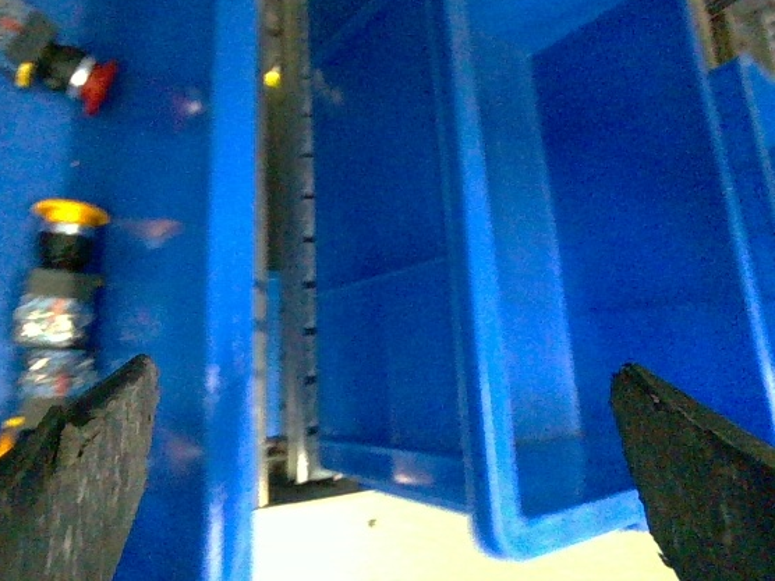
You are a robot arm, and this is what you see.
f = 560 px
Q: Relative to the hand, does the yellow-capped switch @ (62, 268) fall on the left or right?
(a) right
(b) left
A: b
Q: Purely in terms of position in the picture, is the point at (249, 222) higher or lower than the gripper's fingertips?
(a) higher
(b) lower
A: a
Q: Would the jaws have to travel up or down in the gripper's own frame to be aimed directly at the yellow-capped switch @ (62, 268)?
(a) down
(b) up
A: a
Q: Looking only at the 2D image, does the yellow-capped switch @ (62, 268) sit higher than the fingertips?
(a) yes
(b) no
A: a
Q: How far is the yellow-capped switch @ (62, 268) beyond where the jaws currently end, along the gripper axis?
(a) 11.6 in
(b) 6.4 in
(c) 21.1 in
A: b
